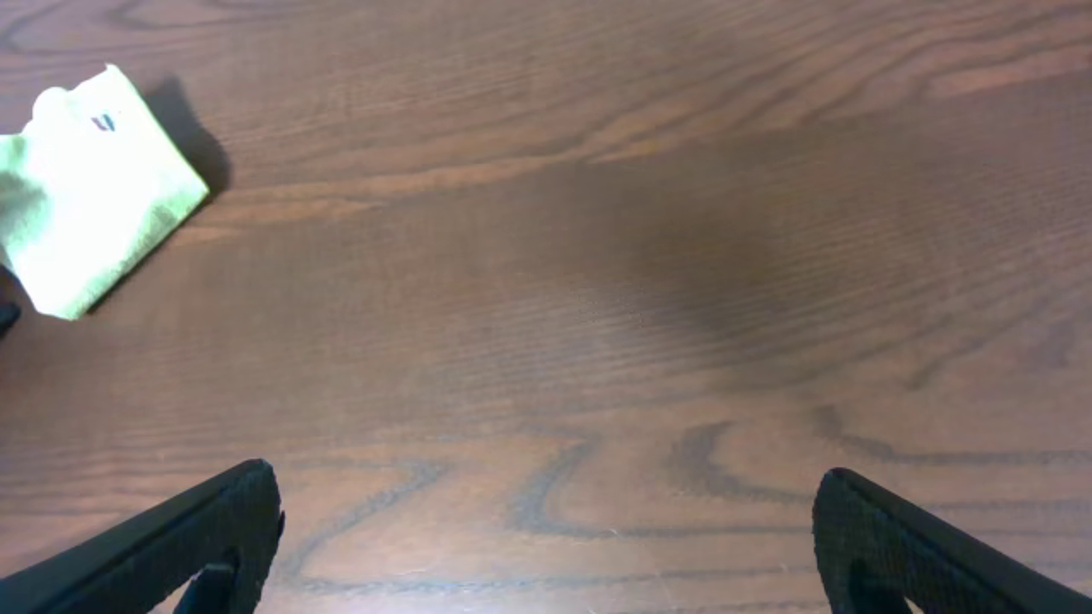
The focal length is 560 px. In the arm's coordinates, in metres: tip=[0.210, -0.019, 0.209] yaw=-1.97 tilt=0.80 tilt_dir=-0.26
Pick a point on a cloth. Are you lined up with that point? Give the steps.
Cloth: at (99, 185)
Going straight down, the gripper lands at: (598, 513)
Offset right in the image ~ -0.325 m
Offset up in the image ~ 0.202 m
Image right, in the arm's axes = (cos(yaw), sin(yaw)) = (cos(-1.97), sin(-1.97)) = (-0.389, -0.921)
Image up, in the arm's axes = (-sin(yaw), cos(yaw)) = (0.921, -0.389)
Move = offset right * image right + offset up * image up = -0.325 * (-0.389, -0.921) + 0.202 * (0.921, -0.389) = (0.312, 0.221) m
Target = tip + move = (0.210, -0.019) + (0.312, 0.221) = (0.522, 0.202) m
Distance to move = sqrt(0.312**2 + 0.221**2) = 0.382 m
Lined up (within 0.02 m)? 0.382 >= 0.02, so no
